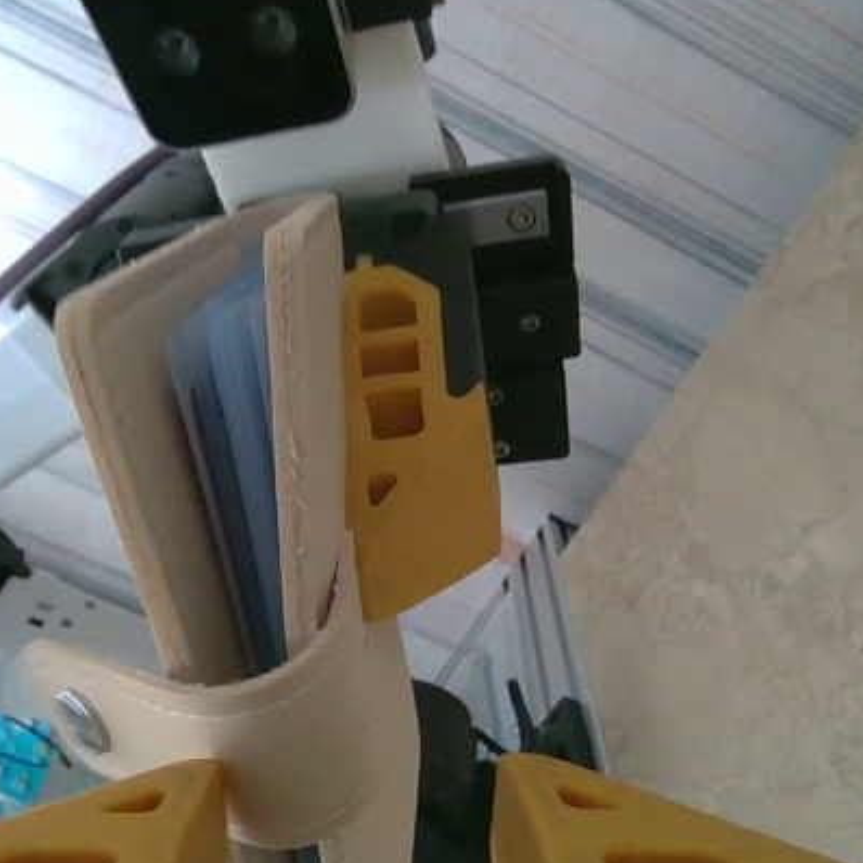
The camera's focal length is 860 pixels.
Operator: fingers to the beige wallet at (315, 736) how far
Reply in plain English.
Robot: The separation between the fingertips and the beige wallet at (315, 736) measures 0.009 metres.
